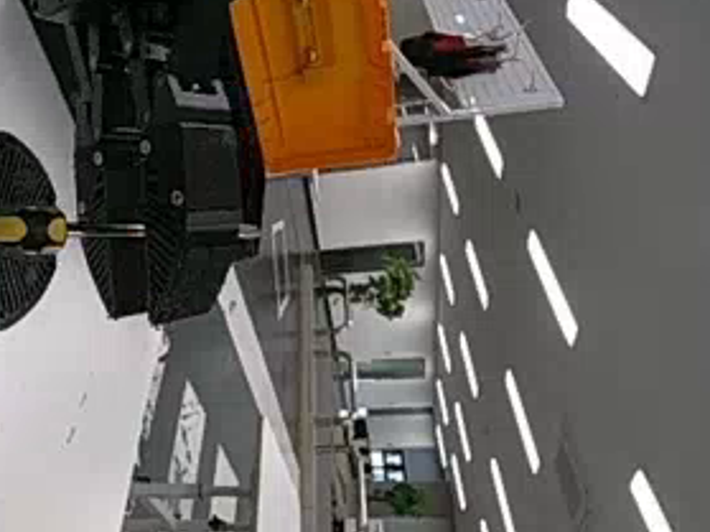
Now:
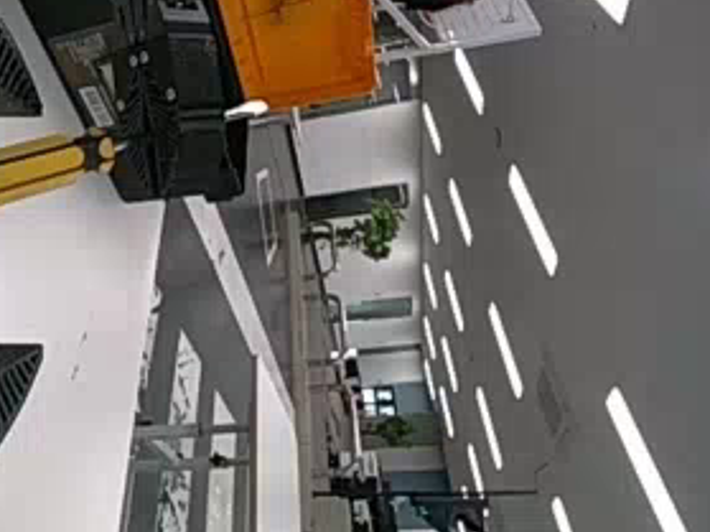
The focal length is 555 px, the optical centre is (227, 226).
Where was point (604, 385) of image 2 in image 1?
[627, 466]
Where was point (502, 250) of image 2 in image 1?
[520, 317]
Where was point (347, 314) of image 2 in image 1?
[358, 372]
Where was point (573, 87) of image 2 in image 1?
[594, 156]
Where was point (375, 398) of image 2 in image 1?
[383, 462]
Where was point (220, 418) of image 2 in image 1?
[221, 479]
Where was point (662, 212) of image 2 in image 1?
[688, 287]
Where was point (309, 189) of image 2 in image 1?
[324, 243]
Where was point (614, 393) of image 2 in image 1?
[638, 476]
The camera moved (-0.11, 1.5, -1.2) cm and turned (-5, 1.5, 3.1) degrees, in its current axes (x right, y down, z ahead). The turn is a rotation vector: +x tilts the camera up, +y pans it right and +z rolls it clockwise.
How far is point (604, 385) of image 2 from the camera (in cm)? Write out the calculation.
Match in image 1: (627, 466)
Lens distortion: small
With the camera's turn undone = (627, 466) rotated by (5, -1.5, -3.1) degrees = (604, 387)
Parallax in y = 387 - 385 = 2 px, too small to triangulate
Depth by eye ~ 421.8 cm
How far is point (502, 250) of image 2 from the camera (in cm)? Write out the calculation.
Match in image 1: (520, 317)
Lens distortion: small
With the camera's turn undone = (520, 317) rotated by (5, -1.5, -3.1) degrees = (502, 252)
Parallax in y = 252 - 250 = 2 px, too small to triangulate
Depth by eye ~ 651.8 cm
